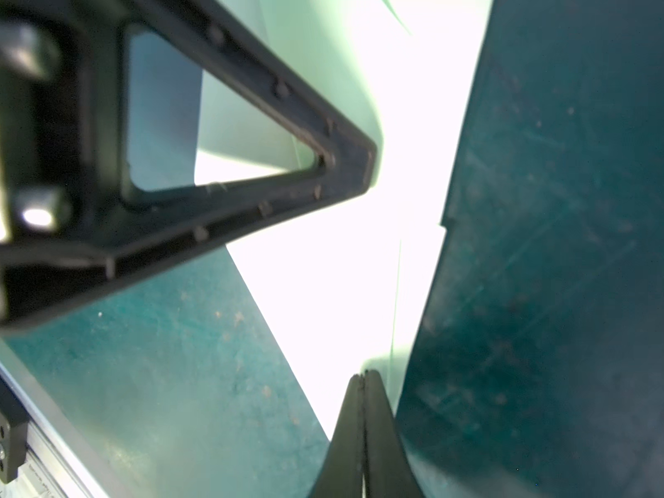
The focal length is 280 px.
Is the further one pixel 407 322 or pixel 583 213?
pixel 407 322

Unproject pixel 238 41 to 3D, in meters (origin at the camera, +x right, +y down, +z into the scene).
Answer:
(-0.017, -0.036, 0.052)

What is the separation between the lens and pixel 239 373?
129mm

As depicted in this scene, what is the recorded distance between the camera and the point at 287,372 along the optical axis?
0.382 feet

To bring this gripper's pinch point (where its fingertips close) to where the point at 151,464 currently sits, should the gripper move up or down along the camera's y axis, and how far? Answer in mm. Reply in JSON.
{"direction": "down", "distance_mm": 68}

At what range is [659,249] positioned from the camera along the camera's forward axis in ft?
0.19

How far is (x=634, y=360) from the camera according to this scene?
0.209 ft

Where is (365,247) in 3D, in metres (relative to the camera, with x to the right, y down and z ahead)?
(0.011, -0.001, 0.090)

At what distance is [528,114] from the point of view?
0.210ft

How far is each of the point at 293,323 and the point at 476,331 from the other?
64mm

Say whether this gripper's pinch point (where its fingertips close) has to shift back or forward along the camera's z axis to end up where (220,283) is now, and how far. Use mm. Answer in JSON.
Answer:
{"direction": "forward", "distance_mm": 28}

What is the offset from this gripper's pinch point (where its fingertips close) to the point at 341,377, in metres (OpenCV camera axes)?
(-0.004, -0.001, 0.007)

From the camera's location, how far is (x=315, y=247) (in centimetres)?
9.9

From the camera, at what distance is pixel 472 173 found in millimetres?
72

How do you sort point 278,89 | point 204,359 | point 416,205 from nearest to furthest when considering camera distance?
1. point 278,89
2. point 416,205
3. point 204,359

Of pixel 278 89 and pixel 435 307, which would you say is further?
pixel 435 307

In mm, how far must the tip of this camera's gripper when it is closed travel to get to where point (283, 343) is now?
34

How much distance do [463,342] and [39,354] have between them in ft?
0.91

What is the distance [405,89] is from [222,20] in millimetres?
48

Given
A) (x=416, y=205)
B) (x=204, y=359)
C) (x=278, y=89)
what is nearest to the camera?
(x=278, y=89)

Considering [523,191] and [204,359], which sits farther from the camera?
[204,359]

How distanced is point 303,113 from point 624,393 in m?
0.10

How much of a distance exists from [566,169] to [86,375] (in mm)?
260

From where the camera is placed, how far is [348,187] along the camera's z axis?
0.08 m

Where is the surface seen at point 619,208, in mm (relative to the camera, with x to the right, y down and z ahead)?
(68, -9, 59)

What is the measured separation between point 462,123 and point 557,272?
0.146ft

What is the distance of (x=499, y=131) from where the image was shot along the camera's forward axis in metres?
0.07
